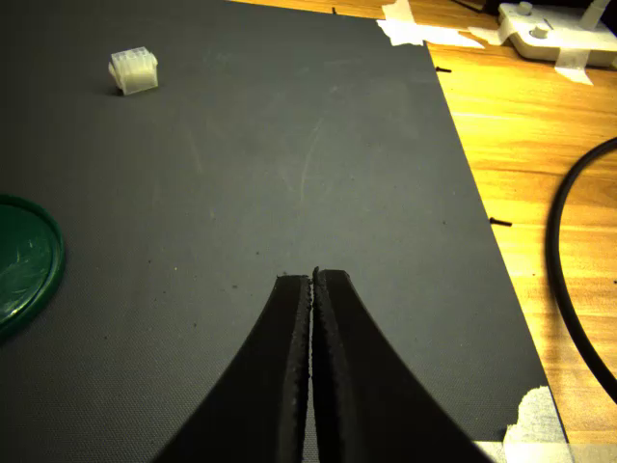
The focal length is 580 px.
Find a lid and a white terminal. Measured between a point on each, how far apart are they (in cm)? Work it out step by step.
Lid: at (31, 238), depth: about 27.7 cm
White terminal: at (131, 67), depth: about 34.1 cm
Difference across the image: about 10.2 cm
Depth difference = 34.1 - 27.7 = 6.4 cm
Straight-line distance = sqrt(difference across the image^2 + depth difference^2) = sqrt(10.2^2 + 6.4^2) = 12.0 cm
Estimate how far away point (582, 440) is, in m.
0.257
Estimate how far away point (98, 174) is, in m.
0.315
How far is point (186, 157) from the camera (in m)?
0.330
